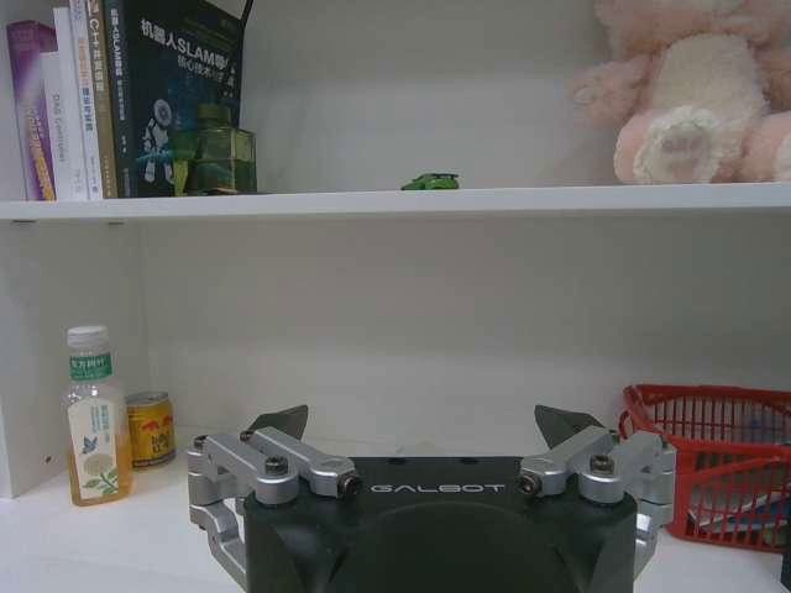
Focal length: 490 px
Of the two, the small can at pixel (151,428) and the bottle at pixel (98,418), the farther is the small can.
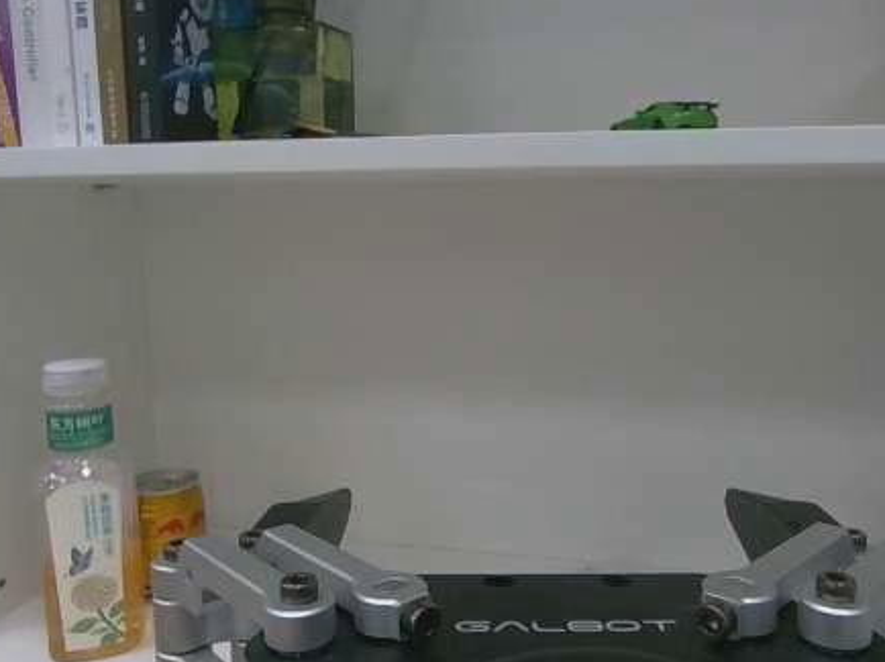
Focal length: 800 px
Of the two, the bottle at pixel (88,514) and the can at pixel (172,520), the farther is the can.
